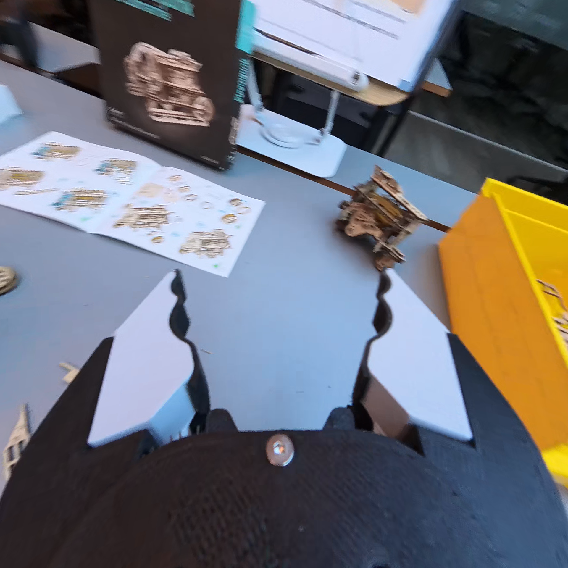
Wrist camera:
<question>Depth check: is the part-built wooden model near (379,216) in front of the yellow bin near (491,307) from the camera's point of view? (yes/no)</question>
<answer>No</answer>
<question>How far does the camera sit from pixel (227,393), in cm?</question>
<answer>About 19.7 cm</answer>
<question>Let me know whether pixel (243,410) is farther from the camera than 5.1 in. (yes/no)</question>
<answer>Yes</answer>
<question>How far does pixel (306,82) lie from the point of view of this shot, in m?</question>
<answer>About 1.032 m</answer>
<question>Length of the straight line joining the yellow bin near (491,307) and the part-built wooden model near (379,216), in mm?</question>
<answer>About 150 mm</answer>
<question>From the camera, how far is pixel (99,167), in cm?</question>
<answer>About 30.2 cm</answer>
